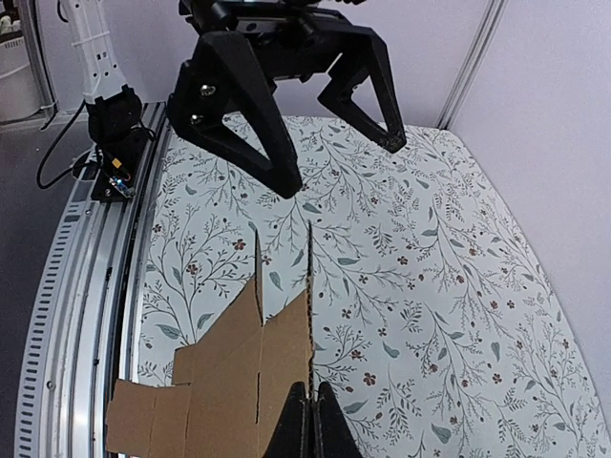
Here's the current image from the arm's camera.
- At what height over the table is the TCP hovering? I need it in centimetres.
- 27.8 centimeters
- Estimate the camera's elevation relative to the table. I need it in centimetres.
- 38.2 centimeters
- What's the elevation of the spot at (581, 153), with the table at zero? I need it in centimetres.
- 21.5 centimeters
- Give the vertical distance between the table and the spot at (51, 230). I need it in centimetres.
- 0.0 centimeters
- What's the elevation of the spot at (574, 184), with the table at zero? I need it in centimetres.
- 16.2 centimeters
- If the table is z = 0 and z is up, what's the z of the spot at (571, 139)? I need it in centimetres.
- 22.0 centimeters
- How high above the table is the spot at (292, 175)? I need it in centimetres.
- 28.8 centimeters
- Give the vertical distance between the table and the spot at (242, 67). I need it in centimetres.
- 32.4 centimeters
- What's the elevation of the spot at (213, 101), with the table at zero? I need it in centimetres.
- 29.9 centimeters
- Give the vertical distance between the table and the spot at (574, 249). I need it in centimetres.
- 8.4 centimeters
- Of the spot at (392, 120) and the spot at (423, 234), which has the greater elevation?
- the spot at (392, 120)
